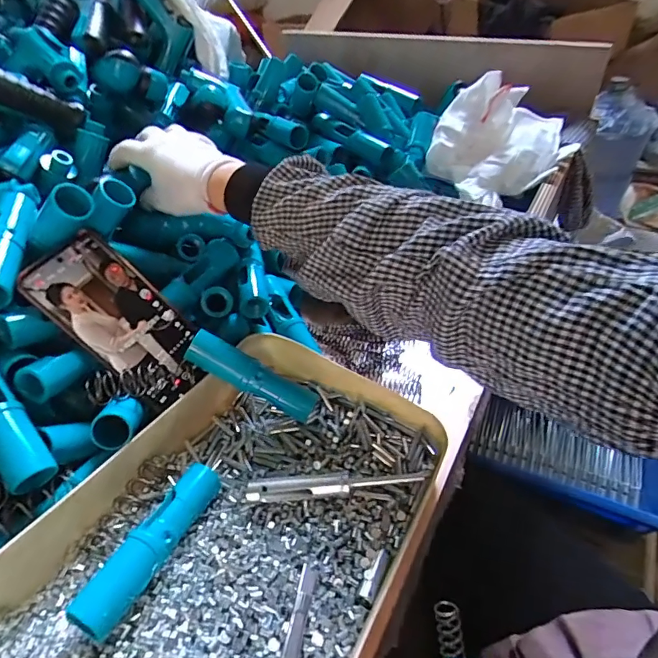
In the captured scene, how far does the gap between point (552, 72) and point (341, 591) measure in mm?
785

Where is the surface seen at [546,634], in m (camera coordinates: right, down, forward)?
(0.210, 0.294, 0.444)

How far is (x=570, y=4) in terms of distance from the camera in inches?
60.61

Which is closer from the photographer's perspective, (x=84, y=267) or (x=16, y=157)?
(x=84, y=267)

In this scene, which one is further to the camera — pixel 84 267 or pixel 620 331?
pixel 84 267

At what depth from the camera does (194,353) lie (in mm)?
395

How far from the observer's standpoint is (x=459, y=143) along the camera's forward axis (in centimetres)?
58.6

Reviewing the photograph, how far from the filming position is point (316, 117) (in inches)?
26.79

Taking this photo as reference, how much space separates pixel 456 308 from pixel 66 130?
0.484m

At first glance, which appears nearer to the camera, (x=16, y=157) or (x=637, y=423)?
(x=637, y=423)

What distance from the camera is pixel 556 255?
0.252 meters

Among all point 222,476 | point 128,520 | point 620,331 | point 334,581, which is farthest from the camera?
point 222,476

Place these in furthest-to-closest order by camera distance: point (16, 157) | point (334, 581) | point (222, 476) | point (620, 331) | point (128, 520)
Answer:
point (16, 157) > point (222, 476) > point (128, 520) > point (334, 581) > point (620, 331)

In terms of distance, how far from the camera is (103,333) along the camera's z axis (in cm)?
38.1

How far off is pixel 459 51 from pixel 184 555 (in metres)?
0.768

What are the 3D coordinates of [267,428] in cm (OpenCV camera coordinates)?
(-5.7, 9.1, 42.5)

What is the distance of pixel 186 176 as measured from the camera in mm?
426

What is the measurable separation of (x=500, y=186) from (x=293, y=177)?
315 mm

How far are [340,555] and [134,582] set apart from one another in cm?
13.3

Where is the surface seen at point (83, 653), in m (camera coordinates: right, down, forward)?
(-0.150, 0.199, 0.283)

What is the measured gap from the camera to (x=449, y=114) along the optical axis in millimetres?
586

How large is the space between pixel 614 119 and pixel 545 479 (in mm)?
1269

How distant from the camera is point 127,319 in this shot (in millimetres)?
394
